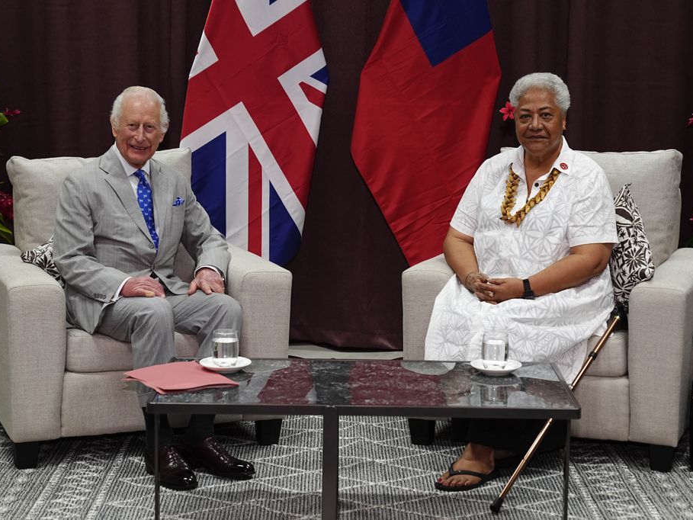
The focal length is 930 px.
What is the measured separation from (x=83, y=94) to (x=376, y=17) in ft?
4.39

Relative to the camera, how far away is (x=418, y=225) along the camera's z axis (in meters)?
4.14

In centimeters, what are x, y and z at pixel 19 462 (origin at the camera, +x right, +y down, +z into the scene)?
(-101, 62, 288)

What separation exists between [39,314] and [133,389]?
1.24 ft

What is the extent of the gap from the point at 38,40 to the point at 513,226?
231 centimetres

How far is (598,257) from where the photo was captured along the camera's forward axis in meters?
2.98

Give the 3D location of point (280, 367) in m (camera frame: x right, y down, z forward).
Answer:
(-0.17, 0.28, 2.47)

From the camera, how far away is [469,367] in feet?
8.20

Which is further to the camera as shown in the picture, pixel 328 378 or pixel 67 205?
pixel 67 205

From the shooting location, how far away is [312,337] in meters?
4.38

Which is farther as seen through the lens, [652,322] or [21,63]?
[21,63]

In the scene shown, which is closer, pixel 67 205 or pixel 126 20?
pixel 67 205

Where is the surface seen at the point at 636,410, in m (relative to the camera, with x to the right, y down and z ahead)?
(0.90, 0.47, 2.90)

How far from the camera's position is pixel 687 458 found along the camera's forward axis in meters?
3.02

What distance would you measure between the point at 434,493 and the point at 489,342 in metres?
0.56

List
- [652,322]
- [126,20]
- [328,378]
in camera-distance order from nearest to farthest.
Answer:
[328,378] → [652,322] → [126,20]

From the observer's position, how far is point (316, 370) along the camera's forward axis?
96.2 inches

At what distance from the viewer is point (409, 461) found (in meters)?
2.99

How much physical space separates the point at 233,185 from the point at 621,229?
68.0 inches

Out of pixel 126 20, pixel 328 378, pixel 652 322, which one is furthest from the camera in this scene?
pixel 126 20

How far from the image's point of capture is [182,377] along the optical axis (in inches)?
91.2

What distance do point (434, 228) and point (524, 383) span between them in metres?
1.85

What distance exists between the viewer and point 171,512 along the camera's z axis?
8.46 ft
